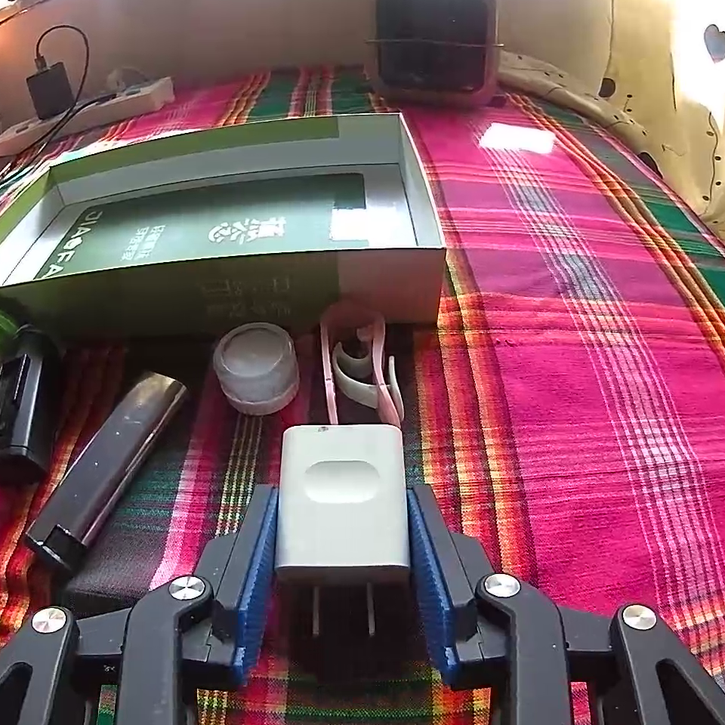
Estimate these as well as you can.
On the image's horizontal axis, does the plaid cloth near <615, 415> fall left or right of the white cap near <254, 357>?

Right

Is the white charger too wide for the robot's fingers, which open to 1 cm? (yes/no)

Yes

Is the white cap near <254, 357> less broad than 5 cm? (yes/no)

Yes

